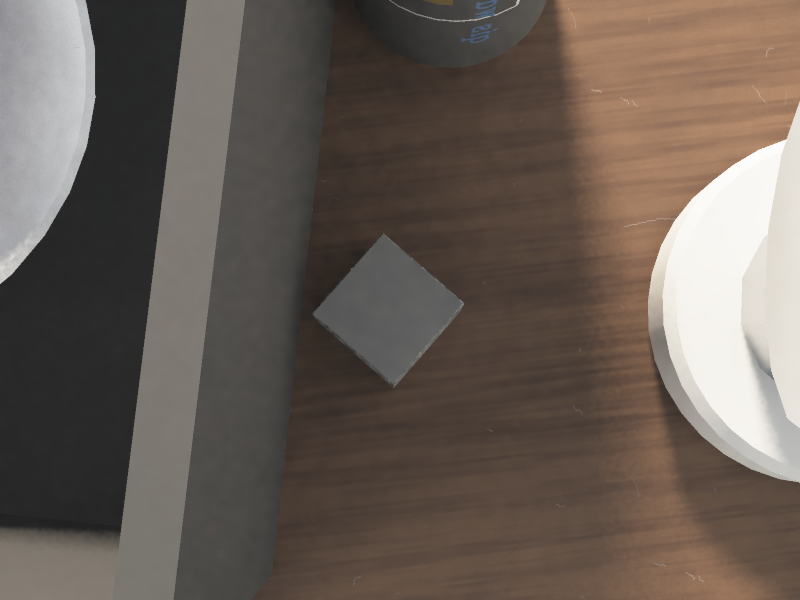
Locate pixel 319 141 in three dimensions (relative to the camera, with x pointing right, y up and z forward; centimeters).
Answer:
(-3.1, 6.2, 48.3)

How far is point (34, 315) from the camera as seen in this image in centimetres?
47.7

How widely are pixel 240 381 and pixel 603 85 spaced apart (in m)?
0.23

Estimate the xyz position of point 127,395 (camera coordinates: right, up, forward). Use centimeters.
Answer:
(-10.4, -3.6, 47.4)

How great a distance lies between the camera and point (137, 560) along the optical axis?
25.5 centimetres

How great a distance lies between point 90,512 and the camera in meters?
0.47

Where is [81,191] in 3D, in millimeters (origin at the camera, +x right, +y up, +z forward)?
(-124, 42, 482)

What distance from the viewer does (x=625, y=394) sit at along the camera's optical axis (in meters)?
0.48

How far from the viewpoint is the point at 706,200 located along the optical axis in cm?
45.1

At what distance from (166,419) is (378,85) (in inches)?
10.21

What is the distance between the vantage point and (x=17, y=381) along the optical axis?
0.47 m

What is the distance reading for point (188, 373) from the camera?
25.9 centimetres

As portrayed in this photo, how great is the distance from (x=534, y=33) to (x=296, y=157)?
136 millimetres

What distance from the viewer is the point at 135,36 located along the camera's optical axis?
1.602 ft

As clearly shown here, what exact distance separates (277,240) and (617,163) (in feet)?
0.56

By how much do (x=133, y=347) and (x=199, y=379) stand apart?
0.742ft

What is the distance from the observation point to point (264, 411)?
38.7 cm

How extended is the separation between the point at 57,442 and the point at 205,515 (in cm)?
20.5
